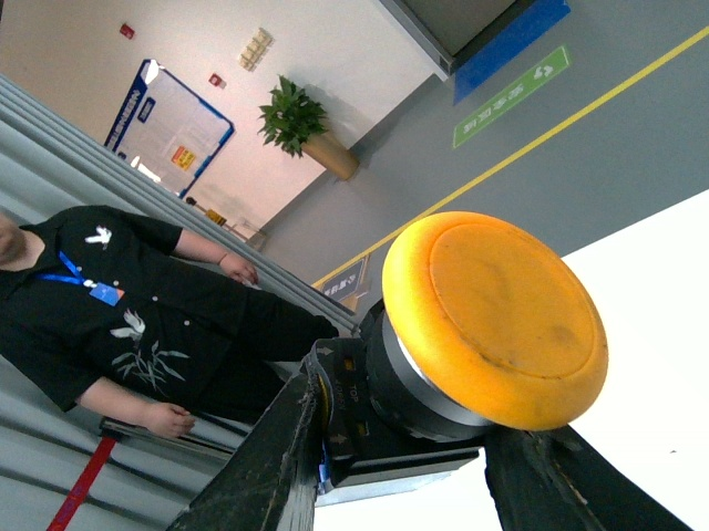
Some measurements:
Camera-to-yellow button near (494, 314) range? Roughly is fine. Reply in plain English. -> From where the picture was taken, the yellow button near (494, 314) is about 7 centimeters away.
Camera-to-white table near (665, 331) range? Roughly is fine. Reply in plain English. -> From where the picture was taken, the white table near (665, 331) is about 38 centimeters away.
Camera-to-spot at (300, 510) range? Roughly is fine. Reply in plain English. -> From where the picture was taken, the spot at (300, 510) is about 7 centimeters away.
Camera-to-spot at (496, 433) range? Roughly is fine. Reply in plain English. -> From where the picture was taken, the spot at (496, 433) is about 8 centimeters away.
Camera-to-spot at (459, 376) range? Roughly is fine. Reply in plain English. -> From where the picture was taken, the spot at (459, 376) is about 6 centimeters away.
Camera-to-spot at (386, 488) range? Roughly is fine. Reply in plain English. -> From where the picture was taken, the spot at (386, 488) is about 10 centimeters away.
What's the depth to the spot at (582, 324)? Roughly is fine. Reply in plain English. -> The spot at (582, 324) has a depth from the camera of 7 centimeters.
